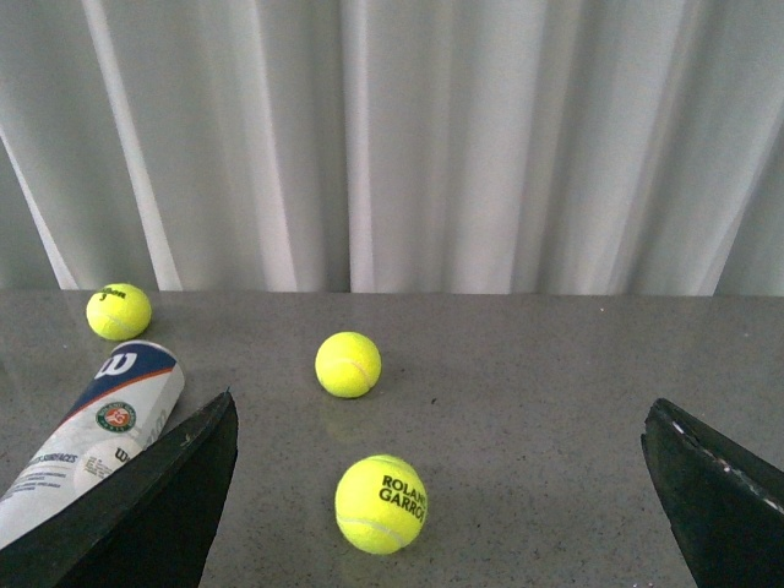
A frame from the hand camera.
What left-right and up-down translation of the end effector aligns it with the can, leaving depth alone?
Left 23.4 cm, down 21.3 cm.

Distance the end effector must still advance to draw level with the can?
22.0 cm.

